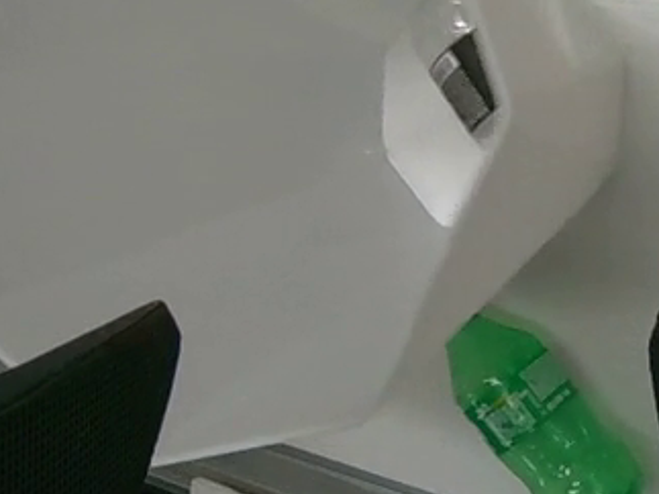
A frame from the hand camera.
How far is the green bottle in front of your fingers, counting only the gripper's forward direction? ~5.1 inches
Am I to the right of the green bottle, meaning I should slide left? No
